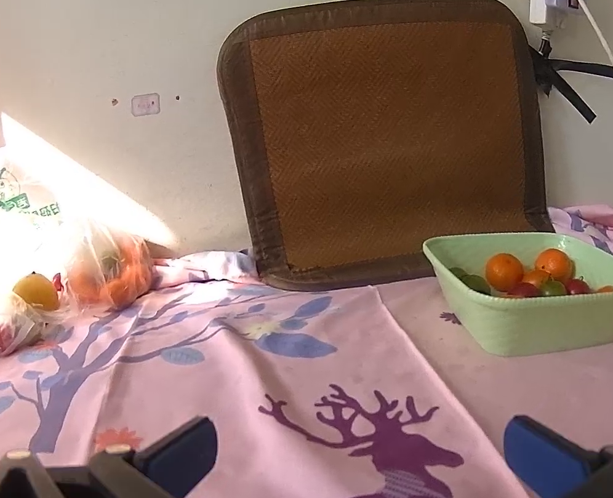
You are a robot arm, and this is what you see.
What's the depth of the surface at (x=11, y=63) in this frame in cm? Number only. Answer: 45.6
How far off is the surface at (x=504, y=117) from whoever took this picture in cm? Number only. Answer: 52.8
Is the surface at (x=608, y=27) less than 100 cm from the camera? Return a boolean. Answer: true
